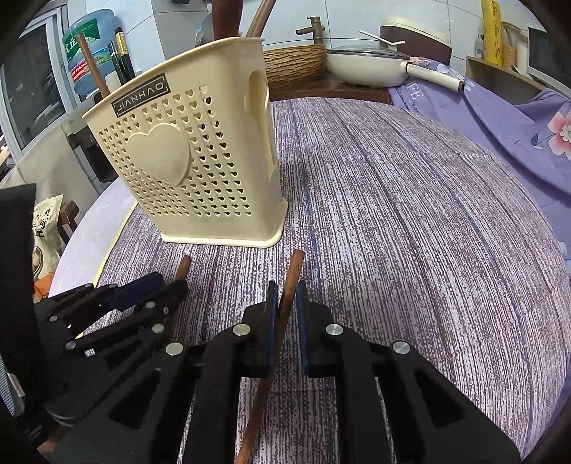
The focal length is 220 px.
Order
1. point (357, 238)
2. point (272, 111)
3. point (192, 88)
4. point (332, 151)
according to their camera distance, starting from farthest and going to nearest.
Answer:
point (272, 111), point (332, 151), point (357, 238), point (192, 88)

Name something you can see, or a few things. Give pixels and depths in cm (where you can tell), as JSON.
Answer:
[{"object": "white pan", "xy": [367, 64], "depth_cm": 45.6}, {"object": "purple floral cloth", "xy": [528, 136]}, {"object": "wicker basket", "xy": [296, 61], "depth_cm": 54.6}]

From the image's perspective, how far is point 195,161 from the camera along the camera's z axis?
0.419 ft

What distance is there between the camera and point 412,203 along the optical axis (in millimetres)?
192

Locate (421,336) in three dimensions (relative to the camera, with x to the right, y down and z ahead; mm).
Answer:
(90, 70, 111)

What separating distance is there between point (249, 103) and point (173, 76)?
0.05m

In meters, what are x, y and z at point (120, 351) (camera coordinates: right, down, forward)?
(-0.076, 0.056, 0.068)

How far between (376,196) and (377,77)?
1.739ft

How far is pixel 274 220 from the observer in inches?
7.11

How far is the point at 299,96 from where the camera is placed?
57.8cm

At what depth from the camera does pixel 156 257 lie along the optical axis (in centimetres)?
19.5

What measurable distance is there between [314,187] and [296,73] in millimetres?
590

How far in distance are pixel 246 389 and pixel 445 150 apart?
0.38 metres

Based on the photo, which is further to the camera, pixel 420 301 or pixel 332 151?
pixel 332 151

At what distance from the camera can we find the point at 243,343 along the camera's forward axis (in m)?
0.07

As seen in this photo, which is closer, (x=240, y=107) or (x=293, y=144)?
(x=240, y=107)

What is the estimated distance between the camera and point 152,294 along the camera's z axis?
0.13 metres

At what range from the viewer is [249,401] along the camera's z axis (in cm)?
10.4
